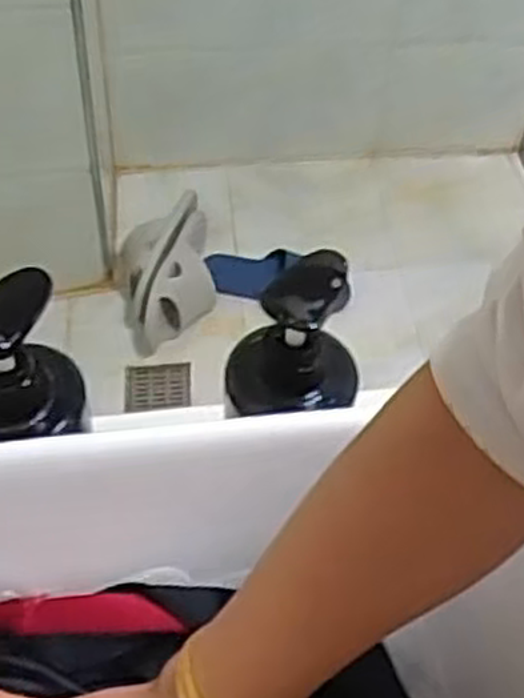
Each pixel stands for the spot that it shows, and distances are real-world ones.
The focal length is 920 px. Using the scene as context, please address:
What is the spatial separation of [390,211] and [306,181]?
18.3 cm

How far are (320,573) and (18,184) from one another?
116.8 centimetres

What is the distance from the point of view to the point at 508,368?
26.5 centimetres

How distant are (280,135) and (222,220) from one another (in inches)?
9.77

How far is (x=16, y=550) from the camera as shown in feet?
1.483

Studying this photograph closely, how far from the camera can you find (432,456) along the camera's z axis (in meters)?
0.327

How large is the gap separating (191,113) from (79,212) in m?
0.375

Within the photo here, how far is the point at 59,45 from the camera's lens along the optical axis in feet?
4.039

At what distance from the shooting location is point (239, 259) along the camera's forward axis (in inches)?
66.45

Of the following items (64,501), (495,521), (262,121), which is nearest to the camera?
(495,521)

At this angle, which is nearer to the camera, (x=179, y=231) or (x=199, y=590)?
(x=199, y=590)

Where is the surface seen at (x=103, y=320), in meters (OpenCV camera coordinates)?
(-0.275, -0.055, 1.626)

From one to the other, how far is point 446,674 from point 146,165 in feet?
4.816

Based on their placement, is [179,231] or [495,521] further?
[179,231]

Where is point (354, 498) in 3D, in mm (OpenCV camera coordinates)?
(33, 52, 336)

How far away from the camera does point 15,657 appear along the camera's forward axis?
45.3cm

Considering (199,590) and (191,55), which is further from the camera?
(191,55)

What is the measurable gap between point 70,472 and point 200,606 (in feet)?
0.302

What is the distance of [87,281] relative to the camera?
1634mm

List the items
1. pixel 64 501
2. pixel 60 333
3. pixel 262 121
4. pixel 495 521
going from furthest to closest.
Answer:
1. pixel 262 121
2. pixel 60 333
3. pixel 64 501
4. pixel 495 521

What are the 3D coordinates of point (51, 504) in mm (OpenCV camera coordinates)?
(-96, 68, 442)

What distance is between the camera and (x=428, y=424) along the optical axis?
1.072 ft

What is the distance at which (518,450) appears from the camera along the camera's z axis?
0.960 feet
